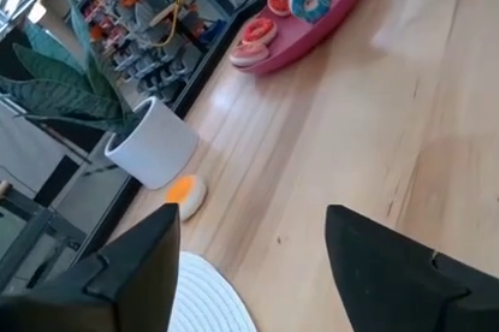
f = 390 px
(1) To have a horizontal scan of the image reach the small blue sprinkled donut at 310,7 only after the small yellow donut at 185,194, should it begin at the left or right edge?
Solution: left
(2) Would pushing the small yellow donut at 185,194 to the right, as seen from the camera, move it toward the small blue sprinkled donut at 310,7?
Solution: yes
